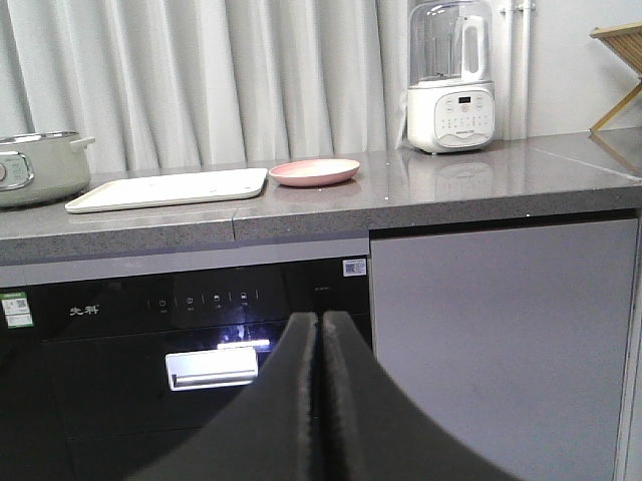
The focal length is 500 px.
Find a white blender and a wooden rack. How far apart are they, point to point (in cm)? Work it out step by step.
White blender: at (451, 90), depth ≈ 120.8 cm
Wooden rack: at (623, 39), depth ≈ 124.2 cm
Gap in the image plane ≈ 45.5 cm
Depth gap = 124.2 - 120.8 = 3.4 cm
Total distance = sqrt(gap in the image plane^2 + depth gap^2) = sqrt(45.5^2 + 3.4^2) = 45.6 cm
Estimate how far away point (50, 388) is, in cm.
93.0
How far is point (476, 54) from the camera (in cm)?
123.6
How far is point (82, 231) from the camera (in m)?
0.84
